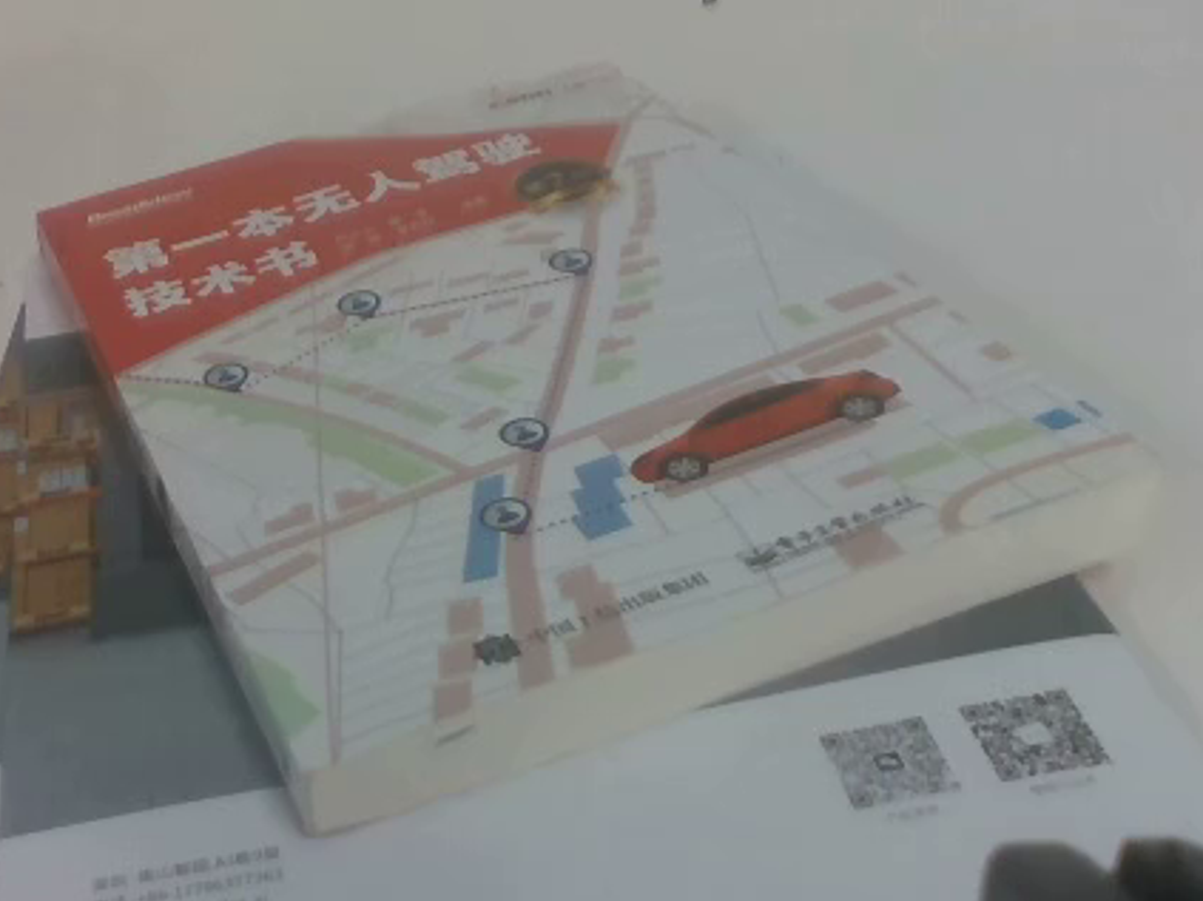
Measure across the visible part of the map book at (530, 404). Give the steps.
Actual size ≈ 18.0 cm
Edge pixels: (174, 530), (920, 267)
Size in pixels = √((920 - 174)² + (530 - 267)²) = 791 px
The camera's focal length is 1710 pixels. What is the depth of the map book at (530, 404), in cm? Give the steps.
Distance = focal length · actual size / size in pixels = 1710 · 18.0 / 791 = 38.9 cm
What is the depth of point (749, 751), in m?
0.31
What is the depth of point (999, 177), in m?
0.46
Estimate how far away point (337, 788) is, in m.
0.30
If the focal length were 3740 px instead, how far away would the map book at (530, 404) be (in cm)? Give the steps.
Distance = focal length · actual size / size in pixels = 3740 · 18.0 / 791 = 85.1 cm
